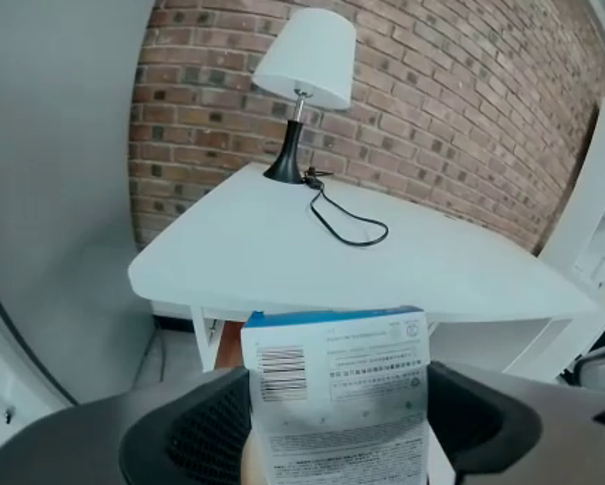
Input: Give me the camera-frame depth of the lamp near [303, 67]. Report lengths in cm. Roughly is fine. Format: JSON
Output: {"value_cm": 33}
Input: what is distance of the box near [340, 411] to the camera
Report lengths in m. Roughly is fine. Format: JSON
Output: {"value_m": 0.07}
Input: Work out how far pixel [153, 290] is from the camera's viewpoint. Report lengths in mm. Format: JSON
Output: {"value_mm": 136}
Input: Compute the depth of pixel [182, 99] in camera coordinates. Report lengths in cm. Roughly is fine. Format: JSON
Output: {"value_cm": 56}
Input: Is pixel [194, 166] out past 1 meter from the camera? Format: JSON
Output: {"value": false}
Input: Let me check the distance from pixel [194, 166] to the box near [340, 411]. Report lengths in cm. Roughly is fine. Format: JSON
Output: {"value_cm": 75}
